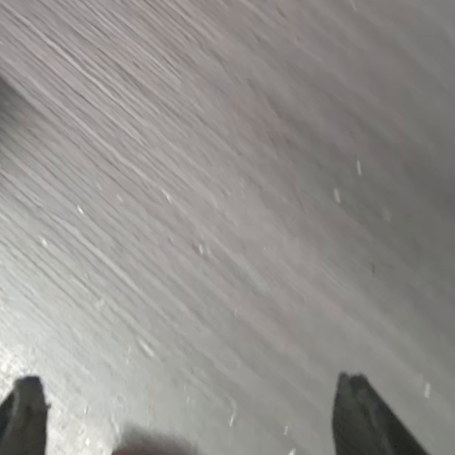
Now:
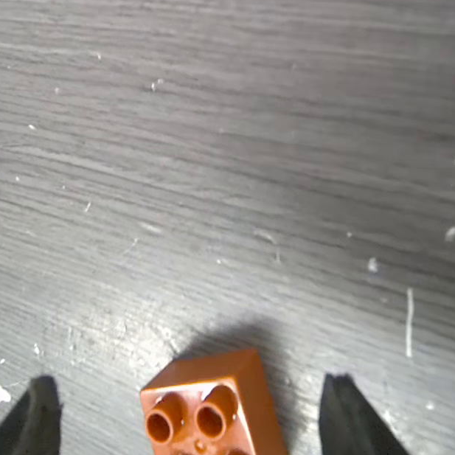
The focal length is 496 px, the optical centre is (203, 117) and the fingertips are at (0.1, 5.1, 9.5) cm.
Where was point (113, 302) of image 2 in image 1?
[85, 385]
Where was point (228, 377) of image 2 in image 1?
out of view
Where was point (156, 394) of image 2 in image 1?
out of view
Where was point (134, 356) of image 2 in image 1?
[82, 435]
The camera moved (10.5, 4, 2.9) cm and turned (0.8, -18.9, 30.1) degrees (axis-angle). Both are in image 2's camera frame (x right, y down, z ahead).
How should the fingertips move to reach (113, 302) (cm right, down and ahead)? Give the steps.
Same point in image 1: (85, 385)
Lens distortion: small
With the camera's turn undone = (85, 385) rotated by (-0.8, 18.9, -30.1) degrees = (400, 381)
Shift in x = 400 - 113 = 287 px
Pixels from centre = 400 - 203 = 197 px
Depth = (focal length * move right - pixels from centre * move ahead) / shift = (496 * 10.5 - 197 * 2.9) / 287 = (5208 - 571.3) / 287 = 4636.7 / 287 = 16.2 cm
Right of the camera: about -2.9 cm
Down from the camera: about 5.6 cm
From the fingertips = (right, down, depth) - fingertips = (-2.9, 5.6, 16.2) - (0.1, 5.1, 9.5) = (-3.0, 0.5, 6.7) cm
Would the fingertips close on that exact spot? no
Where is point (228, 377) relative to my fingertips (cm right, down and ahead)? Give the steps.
Same point in image 1: out of view, so can't triangulate
Estimated depth: about 13.3 cm
Right of the camera: about 0.7 cm
Down from the camera: about 6.5 cm
From the fingertips = (right, down, depth) - fingertips = (0.7, 6.5, 13.3) - (0.1, 5.1, 9.5) = (0.6, 1.4, 3.8) cm
Would the fingertips close on that exact spot? no
